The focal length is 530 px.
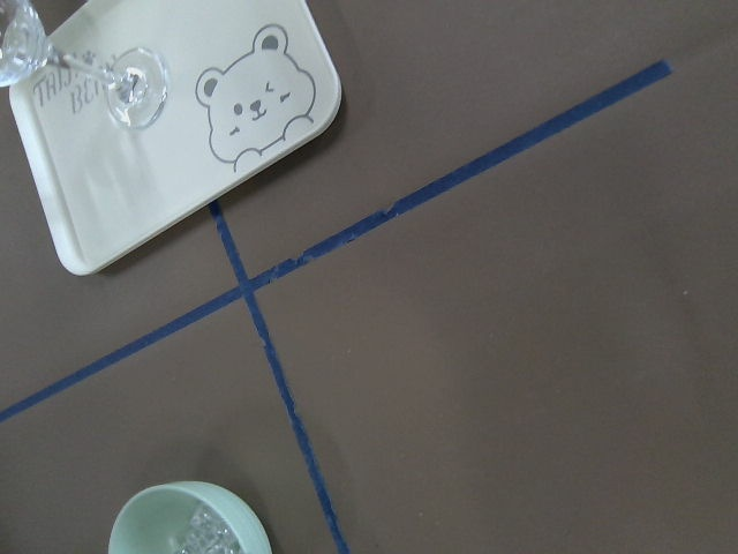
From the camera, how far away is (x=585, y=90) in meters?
0.326

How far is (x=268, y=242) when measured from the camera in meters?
0.414

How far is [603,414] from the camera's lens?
0.323 meters

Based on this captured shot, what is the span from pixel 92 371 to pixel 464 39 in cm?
42.0

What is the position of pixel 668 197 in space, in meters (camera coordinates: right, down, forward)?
(0.173, -0.045, 0.310)

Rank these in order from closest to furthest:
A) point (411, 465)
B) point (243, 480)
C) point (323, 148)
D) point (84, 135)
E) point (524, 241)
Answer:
point (524, 241)
point (411, 465)
point (323, 148)
point (243, 480)
point (84, 135)

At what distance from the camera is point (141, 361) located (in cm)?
46.4

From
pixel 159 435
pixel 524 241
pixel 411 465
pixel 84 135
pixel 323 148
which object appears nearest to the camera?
pixel 524 241

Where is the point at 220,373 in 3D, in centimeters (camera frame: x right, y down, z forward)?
(-12.1, 7.9, 43.2)

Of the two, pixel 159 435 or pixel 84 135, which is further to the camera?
pixel 84 135

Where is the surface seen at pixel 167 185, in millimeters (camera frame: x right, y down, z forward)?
(-171, -76, 449)

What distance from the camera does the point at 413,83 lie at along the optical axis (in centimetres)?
36.9

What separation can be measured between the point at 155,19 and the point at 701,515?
0.539 meters

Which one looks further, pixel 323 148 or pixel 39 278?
pixel 39 278

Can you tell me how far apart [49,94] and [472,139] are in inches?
16.16

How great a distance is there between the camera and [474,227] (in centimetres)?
35.3

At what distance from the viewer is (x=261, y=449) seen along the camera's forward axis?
1.368 feet

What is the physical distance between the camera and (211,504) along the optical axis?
1.209 ft

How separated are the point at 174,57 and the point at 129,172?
106 mm

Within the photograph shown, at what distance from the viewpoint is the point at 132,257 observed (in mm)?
468

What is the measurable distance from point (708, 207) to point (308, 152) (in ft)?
0.864

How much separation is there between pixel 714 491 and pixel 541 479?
94mm

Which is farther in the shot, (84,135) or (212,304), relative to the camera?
(84,135)
